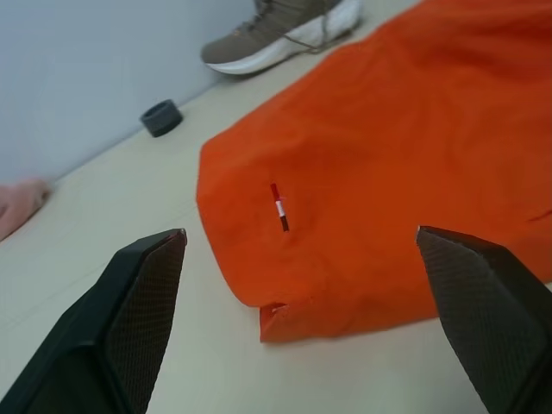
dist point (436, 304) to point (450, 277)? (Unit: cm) About 1.3 cm
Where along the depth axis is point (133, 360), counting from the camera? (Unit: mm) About 66 mm
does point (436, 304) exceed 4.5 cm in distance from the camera Yep
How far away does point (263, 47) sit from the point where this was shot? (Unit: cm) About 55.6 cm
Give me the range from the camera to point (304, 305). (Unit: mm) About 171 mm
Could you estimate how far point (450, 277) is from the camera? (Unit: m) About 0.085 m
